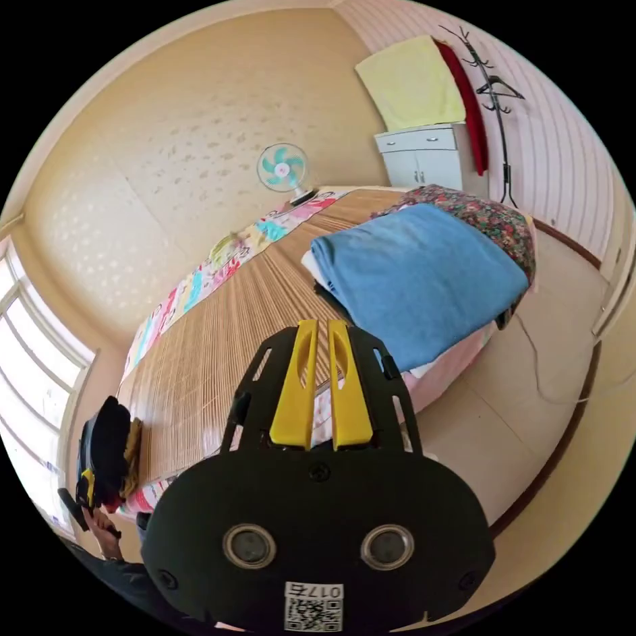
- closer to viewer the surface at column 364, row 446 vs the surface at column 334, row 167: surface at column 364, row 446
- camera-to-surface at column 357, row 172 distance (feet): 5.0
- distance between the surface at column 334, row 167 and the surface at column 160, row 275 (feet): 6.3
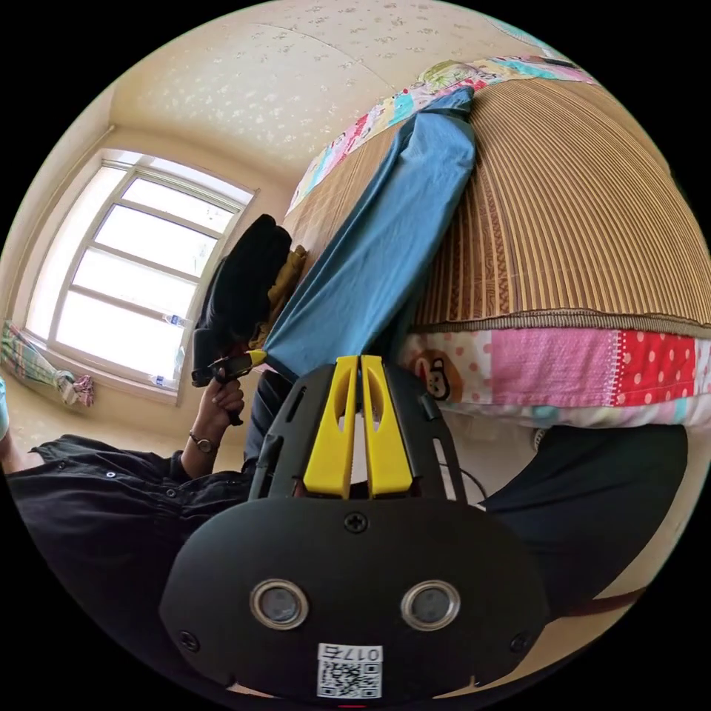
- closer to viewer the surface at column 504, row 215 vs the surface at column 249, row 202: surface at column 504, row 215
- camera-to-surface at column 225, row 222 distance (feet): 4.7
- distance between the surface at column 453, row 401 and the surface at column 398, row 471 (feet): 0.6
